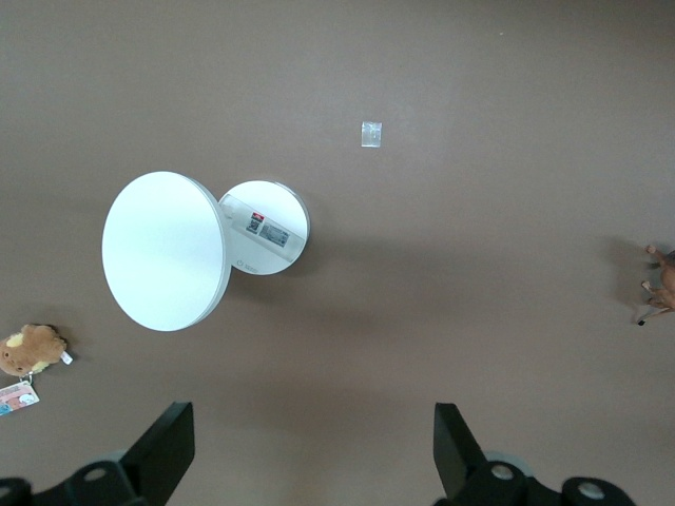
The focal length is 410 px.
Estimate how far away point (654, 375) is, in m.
0.583
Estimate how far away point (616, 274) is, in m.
0.548
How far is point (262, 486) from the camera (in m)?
0.624
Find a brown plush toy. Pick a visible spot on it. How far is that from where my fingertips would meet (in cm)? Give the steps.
Where the fingertips would meet: at (315, 412), depth ≈ 16.4 cm
Brown plush toy: at (34, 348), depth ≈ 54.2 cm
Ahead = object depth - fingertip depth = 54.2 - 16.4 = 37.8 cm
Right of the fingertips ≈ -40.0 cm
Down from the fingertips ≈ 5.9 cm
Straight-line distance = √(ahead² + right² + down²) = √(37.8² + (-40.0)² + 5.9²) = 55.4 cm
